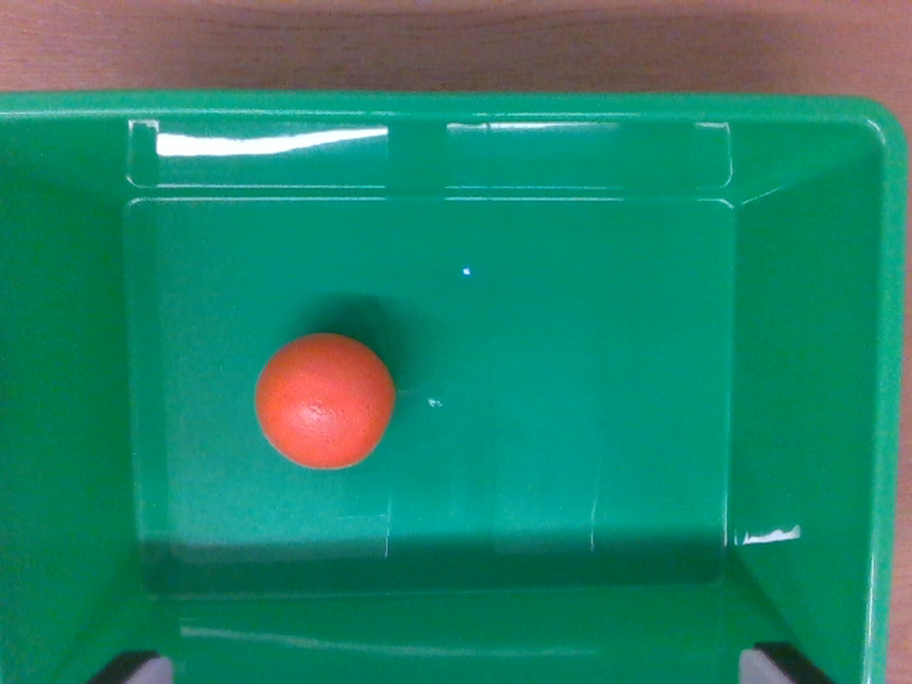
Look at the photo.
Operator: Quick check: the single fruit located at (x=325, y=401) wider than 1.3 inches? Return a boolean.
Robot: true
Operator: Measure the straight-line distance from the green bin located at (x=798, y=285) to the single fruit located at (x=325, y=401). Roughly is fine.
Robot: 10 inches
